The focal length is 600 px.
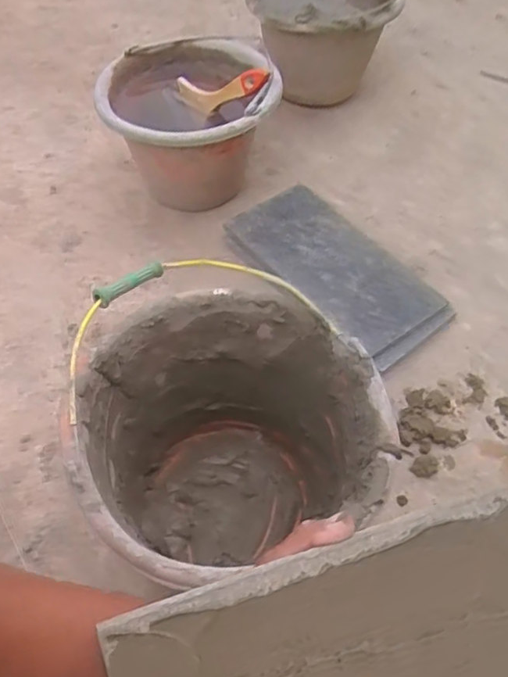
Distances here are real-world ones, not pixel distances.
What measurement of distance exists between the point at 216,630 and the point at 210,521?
29.5 centimetres

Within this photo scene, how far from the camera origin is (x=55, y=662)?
0.333 metres

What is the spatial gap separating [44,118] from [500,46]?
89.3cm

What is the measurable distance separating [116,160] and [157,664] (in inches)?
33.58

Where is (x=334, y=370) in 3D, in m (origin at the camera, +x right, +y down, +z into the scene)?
(0.073, 0.031, 0.561)

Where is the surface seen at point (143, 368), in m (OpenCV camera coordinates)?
(-0.112, 0.031, 0.594)

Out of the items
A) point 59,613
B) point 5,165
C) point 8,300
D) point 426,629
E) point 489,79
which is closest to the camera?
point 59,613

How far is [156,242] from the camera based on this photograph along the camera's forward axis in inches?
35.27

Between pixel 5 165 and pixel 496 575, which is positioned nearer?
pixel 496 575

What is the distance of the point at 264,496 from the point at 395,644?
0.287 meters

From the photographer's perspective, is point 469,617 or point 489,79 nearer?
point 469,617

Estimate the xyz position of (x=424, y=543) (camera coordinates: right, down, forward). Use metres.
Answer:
(0.109, 0.132, 0.385)

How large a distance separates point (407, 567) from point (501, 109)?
3.267ft

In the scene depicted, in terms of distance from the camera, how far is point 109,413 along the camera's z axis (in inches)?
21.87

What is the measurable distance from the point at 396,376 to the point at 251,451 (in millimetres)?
212

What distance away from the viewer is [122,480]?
572 mm

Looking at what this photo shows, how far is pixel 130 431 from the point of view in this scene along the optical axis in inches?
23.79

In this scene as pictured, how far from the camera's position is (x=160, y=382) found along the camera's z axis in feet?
2.015

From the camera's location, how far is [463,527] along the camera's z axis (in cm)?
39.7

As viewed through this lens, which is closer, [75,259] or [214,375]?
[214,375]

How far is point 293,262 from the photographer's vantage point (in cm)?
83.8

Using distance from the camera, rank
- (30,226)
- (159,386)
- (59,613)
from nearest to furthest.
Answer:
(59,613) < (159,386) < (30,226)

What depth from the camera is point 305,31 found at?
956mm
